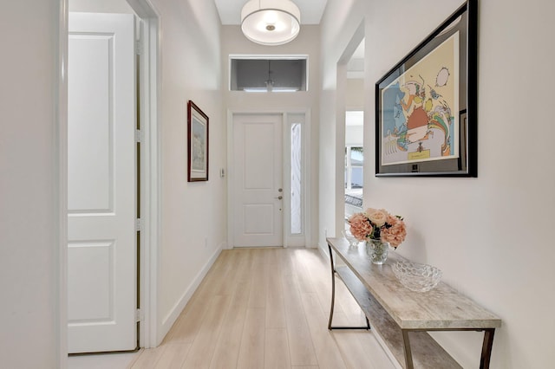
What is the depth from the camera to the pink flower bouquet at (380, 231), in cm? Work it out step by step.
Edges: (347, 220), (406, 233)
Actual size across the line of sight ≈ 33.0 cm
Size in the image = √((406 - 347)² + (233 - 220)²) = 60 px
Focal length ≈ 260 px
Distance from the camera = focal length × actual size / size in the image = 260 × 33.0 / 60 = 143.0 cm
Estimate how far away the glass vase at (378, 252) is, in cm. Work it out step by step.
Edges: (377, 239), (377, 264)
Actual size across the line of sight ≈ 13.9 cm
Size in the image = 264 - 239 = 25 px
Distance from the camera = focal length × actual size / size in the image = 260 × 13.9 / 25 = 144.6 cm
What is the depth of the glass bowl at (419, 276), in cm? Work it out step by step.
Edges: (391, 268), (441, 278)
Actual size across the line of sight ≈ 22.0 cm
Size in the image = √((441 - 391)² + (278 - 268)²) = 51 px
Distance from the camera = focal length × actual size / size in the image = 260 × 22.0 / 51 = 112.2 cm
